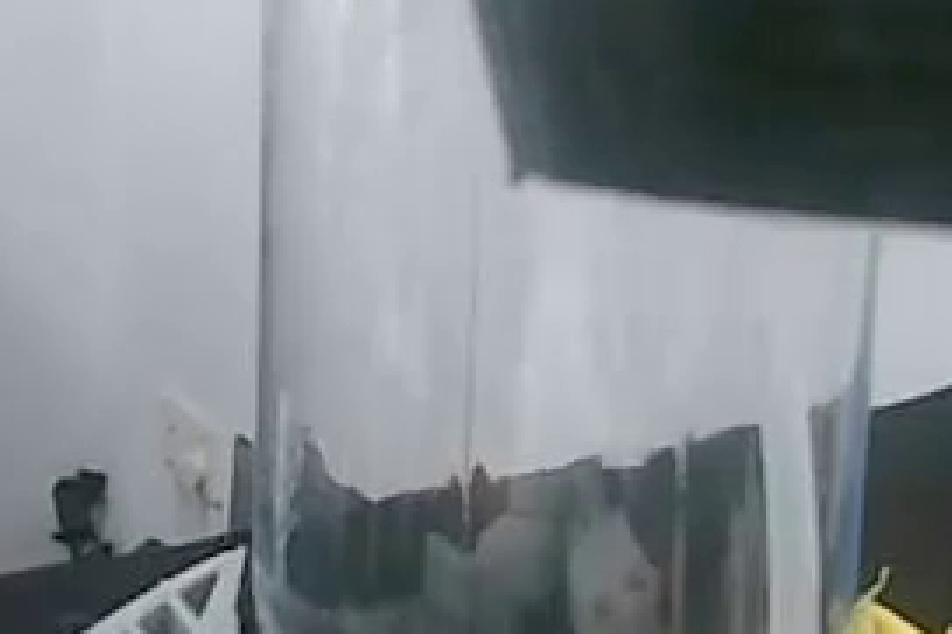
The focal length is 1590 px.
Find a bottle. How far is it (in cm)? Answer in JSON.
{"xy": [565, 418], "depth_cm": 10.1}
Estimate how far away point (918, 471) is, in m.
0.74
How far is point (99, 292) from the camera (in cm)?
203.9
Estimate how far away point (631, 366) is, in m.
0.10
